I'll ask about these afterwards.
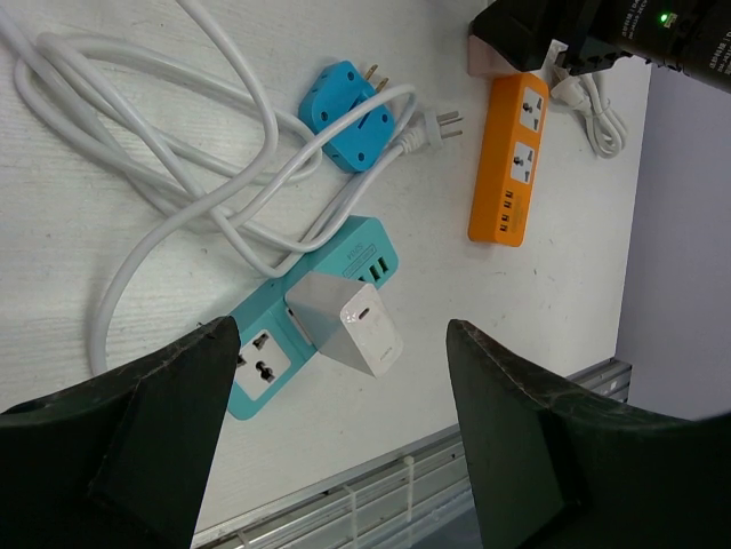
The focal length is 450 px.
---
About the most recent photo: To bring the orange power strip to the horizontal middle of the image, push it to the left.
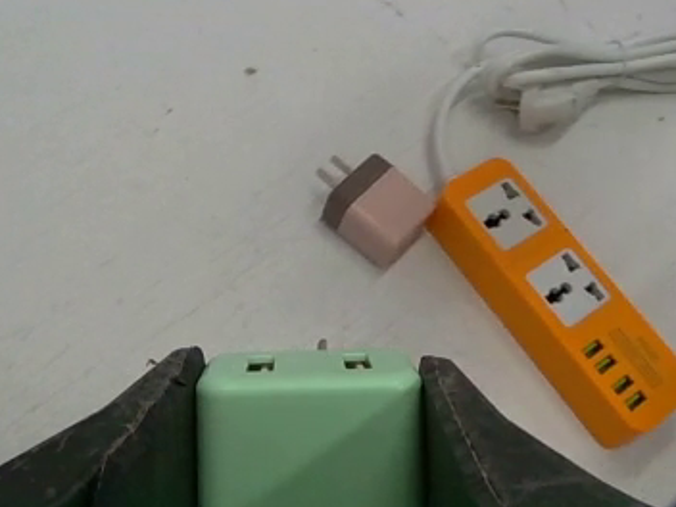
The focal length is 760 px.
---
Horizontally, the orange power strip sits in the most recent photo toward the right.
